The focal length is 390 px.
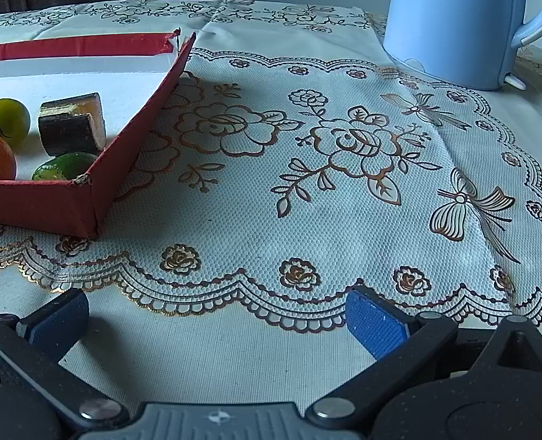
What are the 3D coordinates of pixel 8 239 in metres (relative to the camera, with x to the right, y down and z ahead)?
(-0.130, 0.011, 0.168)

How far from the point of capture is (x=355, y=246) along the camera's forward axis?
0.618ft

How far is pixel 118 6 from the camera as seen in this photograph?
483 millimetres

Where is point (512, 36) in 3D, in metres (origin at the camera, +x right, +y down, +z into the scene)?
(0.255, -0.179, 0.321)

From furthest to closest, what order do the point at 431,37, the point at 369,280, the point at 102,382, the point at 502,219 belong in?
the point at 431,37 → the point at 502,219 → the point at 369,280 → the point at 102,382

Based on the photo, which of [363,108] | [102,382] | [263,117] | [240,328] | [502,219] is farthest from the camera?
[363,108]

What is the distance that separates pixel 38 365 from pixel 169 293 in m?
0.095

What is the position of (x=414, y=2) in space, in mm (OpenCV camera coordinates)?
(153, -215, 344)

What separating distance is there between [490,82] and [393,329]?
14.23 inches

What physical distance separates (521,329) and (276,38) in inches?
15.41

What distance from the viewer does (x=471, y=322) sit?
159 mm

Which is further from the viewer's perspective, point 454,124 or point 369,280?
point 454,124

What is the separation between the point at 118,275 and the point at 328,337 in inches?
3.59

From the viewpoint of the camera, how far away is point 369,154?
24.3cm

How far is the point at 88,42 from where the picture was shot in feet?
0.940

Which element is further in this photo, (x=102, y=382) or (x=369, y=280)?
(x=369, y=280)

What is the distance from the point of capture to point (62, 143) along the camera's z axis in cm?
20.0

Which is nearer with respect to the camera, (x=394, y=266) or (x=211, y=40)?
(x=394, y=266)

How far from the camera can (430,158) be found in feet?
0.800

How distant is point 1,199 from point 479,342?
193 millimetres

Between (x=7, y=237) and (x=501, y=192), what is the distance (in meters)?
0.290

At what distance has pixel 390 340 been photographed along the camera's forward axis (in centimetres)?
10.5

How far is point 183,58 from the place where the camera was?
0.277 m
